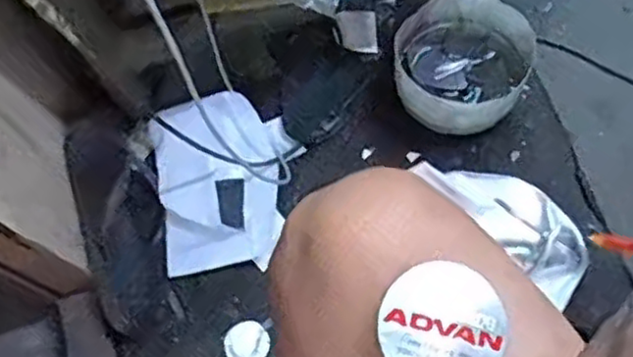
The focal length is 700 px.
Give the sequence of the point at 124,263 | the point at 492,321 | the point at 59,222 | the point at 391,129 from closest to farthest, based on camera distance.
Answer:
the point at 492,321
the point at 59,222
the point at 124,263
the point at 391,129

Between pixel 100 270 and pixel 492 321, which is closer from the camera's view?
pixel 492 321

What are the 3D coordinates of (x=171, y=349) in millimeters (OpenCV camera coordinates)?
(-152, 180, 753)

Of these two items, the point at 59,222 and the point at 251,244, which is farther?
the point at 251,244

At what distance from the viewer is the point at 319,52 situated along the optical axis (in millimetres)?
852

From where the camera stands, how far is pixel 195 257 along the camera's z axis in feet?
2.548

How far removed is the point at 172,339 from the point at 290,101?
300mm

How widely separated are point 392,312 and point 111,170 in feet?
1.836

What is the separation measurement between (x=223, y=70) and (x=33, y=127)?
209 millimetres

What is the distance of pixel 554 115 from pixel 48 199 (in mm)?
574

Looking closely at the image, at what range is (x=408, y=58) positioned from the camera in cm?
81.7

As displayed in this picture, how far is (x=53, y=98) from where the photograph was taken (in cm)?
76.7

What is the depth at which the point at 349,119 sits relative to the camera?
84.3 centimetres

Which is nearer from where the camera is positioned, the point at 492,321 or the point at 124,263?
the point at 492,321

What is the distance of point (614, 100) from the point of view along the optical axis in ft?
2.727

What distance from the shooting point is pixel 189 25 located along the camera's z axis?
2.541 feet

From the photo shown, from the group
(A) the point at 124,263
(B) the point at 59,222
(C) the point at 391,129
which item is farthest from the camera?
(C) the point at 391,129

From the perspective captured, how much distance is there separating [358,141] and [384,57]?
0.117m

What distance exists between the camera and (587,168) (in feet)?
2.664

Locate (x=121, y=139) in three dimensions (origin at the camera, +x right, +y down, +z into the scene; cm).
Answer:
(-22.2, -4.5, 81.2)

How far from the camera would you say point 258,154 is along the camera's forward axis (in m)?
0.835

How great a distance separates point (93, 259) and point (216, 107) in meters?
0.216

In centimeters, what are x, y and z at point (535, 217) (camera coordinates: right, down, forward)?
(24.0, 4.3, 75.3)
